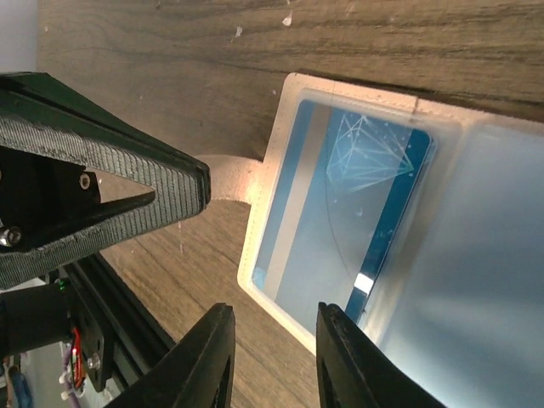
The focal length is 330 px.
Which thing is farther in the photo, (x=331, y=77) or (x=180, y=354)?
(x=331, y=77)

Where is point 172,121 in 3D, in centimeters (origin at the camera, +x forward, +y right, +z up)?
(21.3, -6.3, 5.3)

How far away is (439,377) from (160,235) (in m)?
0.186

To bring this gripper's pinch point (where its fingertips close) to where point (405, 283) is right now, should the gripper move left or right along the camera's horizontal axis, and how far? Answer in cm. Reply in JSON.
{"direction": "right", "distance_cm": 4.2}

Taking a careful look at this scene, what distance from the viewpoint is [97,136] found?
99 millimetres

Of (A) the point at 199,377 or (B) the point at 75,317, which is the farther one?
(B) the point at 75,317

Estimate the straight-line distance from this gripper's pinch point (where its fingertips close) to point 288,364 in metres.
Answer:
0.070

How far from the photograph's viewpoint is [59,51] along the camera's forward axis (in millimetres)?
381

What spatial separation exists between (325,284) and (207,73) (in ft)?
0.431

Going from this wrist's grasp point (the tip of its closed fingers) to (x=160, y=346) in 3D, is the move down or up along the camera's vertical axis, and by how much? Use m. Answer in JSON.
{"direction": "down", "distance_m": 0.073}

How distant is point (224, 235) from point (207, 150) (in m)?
0.049

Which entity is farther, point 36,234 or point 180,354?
point 36,234

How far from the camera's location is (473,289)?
3.65 inches

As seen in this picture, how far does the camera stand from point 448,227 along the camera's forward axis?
0.097 metres

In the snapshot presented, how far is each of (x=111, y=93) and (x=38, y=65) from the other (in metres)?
0.264

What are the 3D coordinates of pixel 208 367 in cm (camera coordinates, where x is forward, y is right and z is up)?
(6.9, -1.3, -3.4)

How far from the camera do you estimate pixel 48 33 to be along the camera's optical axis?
41.2cm

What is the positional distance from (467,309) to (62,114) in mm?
133

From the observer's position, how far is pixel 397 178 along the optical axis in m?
0.106

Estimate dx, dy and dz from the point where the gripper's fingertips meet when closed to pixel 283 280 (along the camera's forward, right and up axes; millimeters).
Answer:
(49, 4, 1)

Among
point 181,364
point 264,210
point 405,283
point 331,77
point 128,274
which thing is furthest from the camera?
point 128,274

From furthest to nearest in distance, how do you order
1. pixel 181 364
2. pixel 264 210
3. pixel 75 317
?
pixel 75 317, pixel 264 210, pixel 181 364

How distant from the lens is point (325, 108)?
0.125m

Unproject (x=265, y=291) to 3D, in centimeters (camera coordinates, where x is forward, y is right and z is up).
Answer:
(15.3, -0.2, -4.1)

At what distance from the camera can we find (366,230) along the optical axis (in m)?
0.115

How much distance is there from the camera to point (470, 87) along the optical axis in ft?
0.317

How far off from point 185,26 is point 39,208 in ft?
0.458
